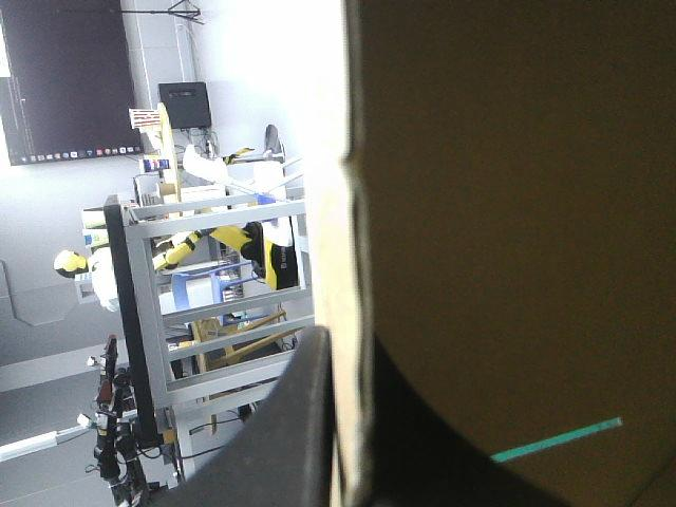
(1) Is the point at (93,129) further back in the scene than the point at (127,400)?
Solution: yes
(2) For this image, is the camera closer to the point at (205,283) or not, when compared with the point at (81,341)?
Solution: yes
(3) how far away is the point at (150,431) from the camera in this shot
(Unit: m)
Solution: The estimated depth of the point at (150,431) from the camera is 1.89 m.
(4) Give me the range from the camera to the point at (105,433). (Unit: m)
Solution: The distance from the camera to the point at (105,433) comes out to 2.08 m.
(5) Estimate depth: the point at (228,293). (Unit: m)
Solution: From the look of it, the point at (228,293) is 4.27 m from the camera.
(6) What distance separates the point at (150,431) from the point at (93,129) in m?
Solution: The distance of the point at (150,431) from the point at (93,129) is about 3.78 m.
